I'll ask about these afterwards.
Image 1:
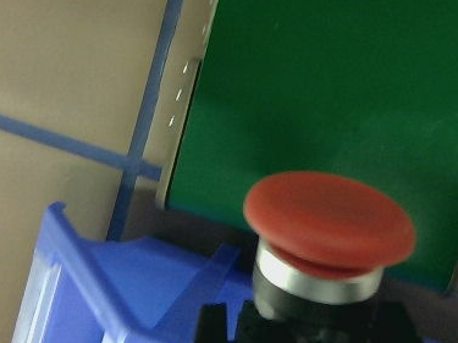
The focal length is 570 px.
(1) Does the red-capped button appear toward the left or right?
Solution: right
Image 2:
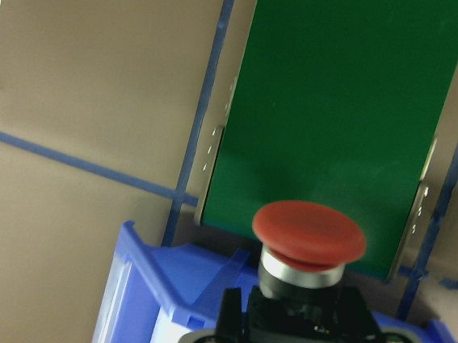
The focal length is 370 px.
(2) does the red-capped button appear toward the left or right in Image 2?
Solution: right
